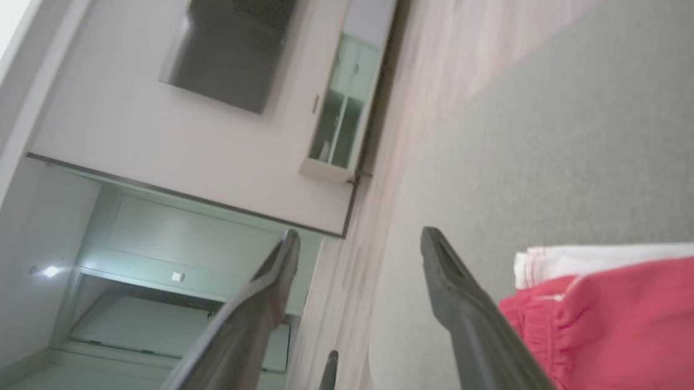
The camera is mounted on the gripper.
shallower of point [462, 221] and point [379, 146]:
Point [462, 221].
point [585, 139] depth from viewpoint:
22cm.
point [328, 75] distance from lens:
221cm.
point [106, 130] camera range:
212cm.
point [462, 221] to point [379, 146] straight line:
193cm.
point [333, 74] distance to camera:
222cm.
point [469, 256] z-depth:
31cm.
